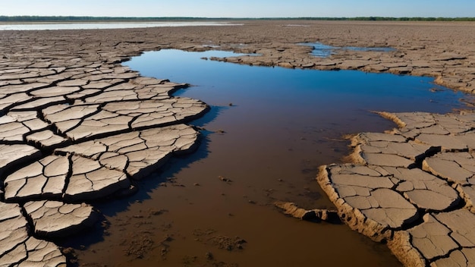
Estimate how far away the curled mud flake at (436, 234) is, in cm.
186.0
